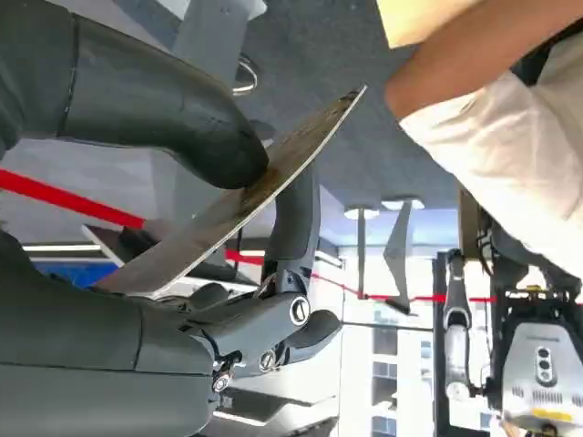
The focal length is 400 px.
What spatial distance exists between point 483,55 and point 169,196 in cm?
89.7

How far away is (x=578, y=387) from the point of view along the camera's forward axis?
4.569 feet

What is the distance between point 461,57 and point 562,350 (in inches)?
54.33

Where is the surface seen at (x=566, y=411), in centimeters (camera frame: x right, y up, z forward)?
(91.5, -65.0, 138.9)

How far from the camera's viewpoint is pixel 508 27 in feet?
1.453

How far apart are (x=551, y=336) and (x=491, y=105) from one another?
1310 mm

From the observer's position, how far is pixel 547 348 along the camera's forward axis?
4.783 ft

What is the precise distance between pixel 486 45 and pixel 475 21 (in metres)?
0.030

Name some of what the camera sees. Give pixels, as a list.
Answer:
- thin card (235,208)

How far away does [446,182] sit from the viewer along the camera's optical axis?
3113mm

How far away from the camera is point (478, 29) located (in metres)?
0.453

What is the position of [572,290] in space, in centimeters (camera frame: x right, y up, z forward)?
(103.8, -27.0, 154.5)

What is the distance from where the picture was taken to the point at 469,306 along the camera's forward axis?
166.2cm

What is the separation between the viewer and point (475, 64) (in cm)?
46.6

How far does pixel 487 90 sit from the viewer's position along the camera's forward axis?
1.595 feet
